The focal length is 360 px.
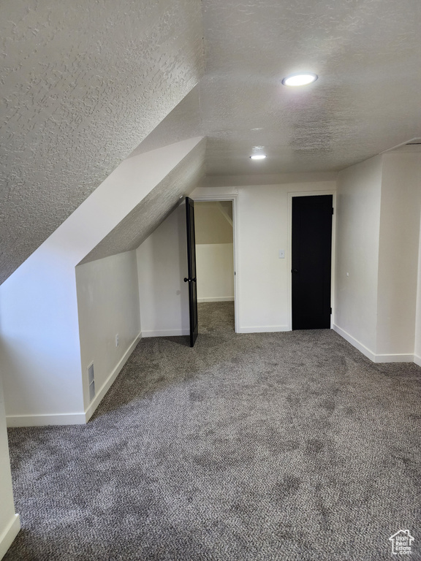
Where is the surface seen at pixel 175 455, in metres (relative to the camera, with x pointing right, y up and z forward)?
(-0.23, -1.14, 2.35)

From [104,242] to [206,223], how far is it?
4.41m

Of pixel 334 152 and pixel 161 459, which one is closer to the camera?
pixel 161 459

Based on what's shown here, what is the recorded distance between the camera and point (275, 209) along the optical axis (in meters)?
4.94

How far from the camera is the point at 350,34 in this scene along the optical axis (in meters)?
1.30

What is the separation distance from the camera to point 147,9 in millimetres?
922

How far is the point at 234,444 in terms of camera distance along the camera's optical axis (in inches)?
96.3

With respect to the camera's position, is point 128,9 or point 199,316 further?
point 199,316

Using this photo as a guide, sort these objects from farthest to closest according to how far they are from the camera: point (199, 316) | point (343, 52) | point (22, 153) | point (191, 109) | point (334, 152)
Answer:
1. point (199, 316)
2. point (334, 152)
3. point (191, 109)
4. point (343, 52)
5. point (22, 153)

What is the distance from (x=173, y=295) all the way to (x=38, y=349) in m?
2.54

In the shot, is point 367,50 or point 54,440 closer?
point 367,50

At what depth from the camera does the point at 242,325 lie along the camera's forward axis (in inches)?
203

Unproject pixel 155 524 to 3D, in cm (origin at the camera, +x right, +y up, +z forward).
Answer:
(-27, -121, 178)

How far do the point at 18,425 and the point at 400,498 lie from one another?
8.68 feet

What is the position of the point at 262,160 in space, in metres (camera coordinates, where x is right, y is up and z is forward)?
(0.53, 1.21, 3.62)

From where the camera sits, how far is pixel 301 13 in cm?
115

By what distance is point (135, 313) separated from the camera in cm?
481

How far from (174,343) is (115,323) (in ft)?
4.09

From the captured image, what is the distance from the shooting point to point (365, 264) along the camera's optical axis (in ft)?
13.2

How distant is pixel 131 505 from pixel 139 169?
2.14 m

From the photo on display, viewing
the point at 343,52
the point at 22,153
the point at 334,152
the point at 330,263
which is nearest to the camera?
the point at 22,153

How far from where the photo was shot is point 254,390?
3.29 metres

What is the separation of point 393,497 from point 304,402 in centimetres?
113
